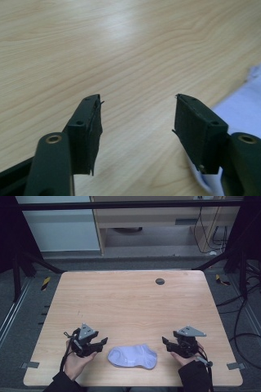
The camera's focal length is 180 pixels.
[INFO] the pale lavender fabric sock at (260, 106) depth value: 18.7 cm
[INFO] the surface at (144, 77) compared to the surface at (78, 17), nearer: the surface at (144, 77)
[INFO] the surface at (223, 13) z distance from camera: 27.7 cm
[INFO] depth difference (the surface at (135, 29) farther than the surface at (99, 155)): 9.5 cm
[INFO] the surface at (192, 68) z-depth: 21.0 cm
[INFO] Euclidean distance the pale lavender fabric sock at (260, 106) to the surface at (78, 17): 25.0 cm
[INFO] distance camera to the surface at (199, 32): 24.7 cm
